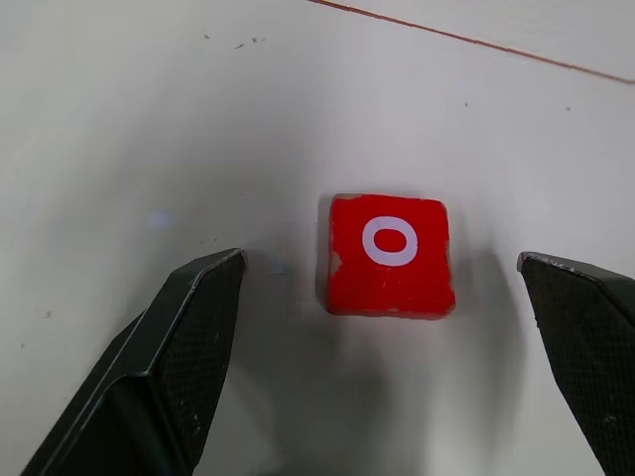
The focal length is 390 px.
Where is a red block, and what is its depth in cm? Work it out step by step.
Pixel: (389, 268)
Endpoints: (330, 254), (448, 259)
Size in pixels = √((448 − 330)² + (259 − 254)²) = 118 px
Physical size ≈ 3.1 cm
Distance = focal length × physical size ÷ size in pixels = 390 × 3.1 ÷ 118 = 10.2 cm
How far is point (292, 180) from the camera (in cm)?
11.0
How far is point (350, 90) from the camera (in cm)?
12.6
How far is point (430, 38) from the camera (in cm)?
14.2
